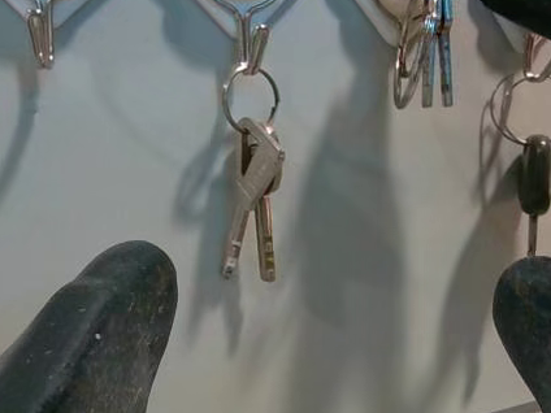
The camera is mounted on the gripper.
(1) how far is the dark key at (533, 159) from point (493, 404) in real life
Options: 31 mm | 123 mm | 244 mm | 62 mm
Solution: 123 mm
(2) Please compute the straight-line distance between point (252, 390) and point (224, 266).
Options: 6 mm | 52 mm | 26 mm | 13 mm
Solution: 52 mm
(3) How far is point (428, 159) from where the picture was taken?
Options: 210 mm | 313 mm
Solution: 210 mm
(4) Which is closest to the camera between point (325, 96) and point (493, 404)?
Options: point (493, 404) | point (325, 96)
Solution: point (325, 96)
(5) Between point (428, 159) and point (308, 146), what's the distance?
Options: 278 mm | 91 mm | 159 mm | 52 mm
Solution: 52 mm
(6) I'd like to know the distance between point (325, 96) and point (386, 317).
Options: 173 mm | 94 mm
Solution: 94 mm
(7) In this picture, how far from the camera is point (386, 317)?
Options: 128 mm | 217 mm
Solution: 217 mm
